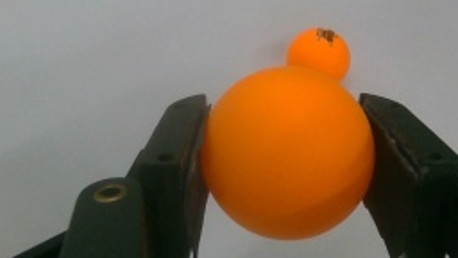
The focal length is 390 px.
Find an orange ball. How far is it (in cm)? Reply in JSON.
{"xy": [288, 144], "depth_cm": 6.7}
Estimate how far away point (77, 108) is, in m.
0.217
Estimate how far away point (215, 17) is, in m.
0.280
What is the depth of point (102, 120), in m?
0.216
